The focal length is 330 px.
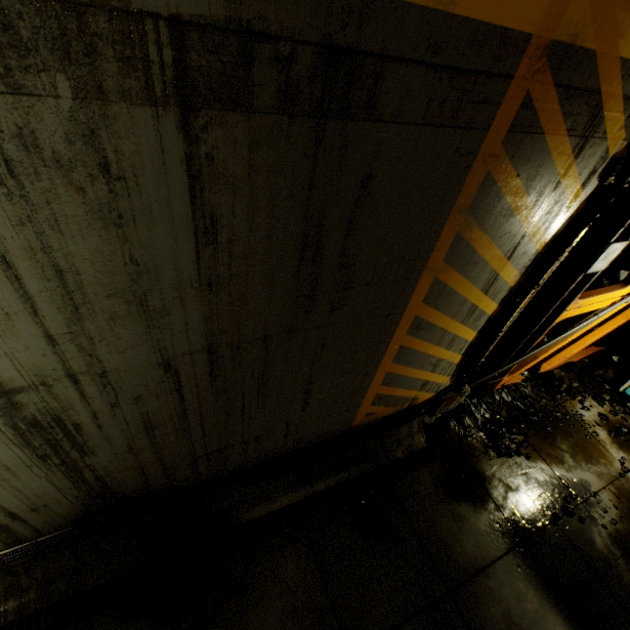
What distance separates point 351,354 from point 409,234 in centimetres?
140

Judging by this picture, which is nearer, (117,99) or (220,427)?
(117,99)

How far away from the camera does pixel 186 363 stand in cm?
249

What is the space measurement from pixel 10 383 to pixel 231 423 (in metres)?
1.82

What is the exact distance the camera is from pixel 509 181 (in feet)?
8.41

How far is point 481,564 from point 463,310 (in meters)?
3.74

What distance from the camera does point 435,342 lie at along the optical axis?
4007mm

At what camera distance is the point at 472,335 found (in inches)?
170

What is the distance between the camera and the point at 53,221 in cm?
151

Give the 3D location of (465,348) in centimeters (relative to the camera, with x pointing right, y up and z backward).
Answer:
(208, -47, -452)

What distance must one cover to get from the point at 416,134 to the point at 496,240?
1574 millimetres

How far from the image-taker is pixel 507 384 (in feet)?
22.6

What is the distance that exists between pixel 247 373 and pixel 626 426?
27.4ft

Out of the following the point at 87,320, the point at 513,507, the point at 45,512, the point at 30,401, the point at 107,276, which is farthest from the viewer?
the point at 513,507

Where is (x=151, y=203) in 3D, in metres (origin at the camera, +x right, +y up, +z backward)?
(-0.81, 0.55, -1.62)

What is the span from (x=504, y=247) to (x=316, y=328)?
2011mm

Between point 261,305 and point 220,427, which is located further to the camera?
point 220,427

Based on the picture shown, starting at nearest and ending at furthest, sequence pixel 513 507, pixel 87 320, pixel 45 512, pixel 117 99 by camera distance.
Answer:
pixel 117 99, pixel 87 320, pixel 45 512, pixel 513 507

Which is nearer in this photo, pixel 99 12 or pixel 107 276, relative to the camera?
pixel 99 12

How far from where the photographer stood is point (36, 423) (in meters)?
2.30

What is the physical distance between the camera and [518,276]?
12.1 feet

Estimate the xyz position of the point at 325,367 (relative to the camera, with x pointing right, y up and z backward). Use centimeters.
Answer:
(11, -53, -335)

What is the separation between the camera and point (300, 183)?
1.87 metres
